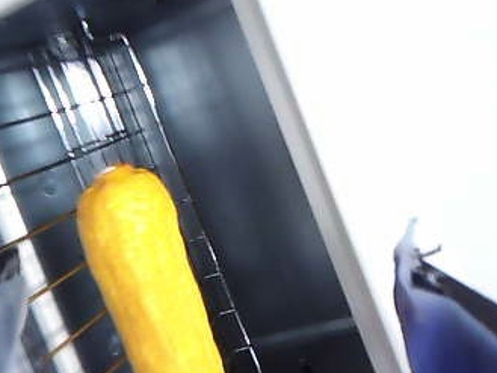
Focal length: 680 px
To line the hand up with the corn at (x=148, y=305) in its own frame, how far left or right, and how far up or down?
Left 2.8 centimetres and down 10.2 centimetres
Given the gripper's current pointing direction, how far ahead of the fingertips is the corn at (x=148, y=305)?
13.1 centimetres
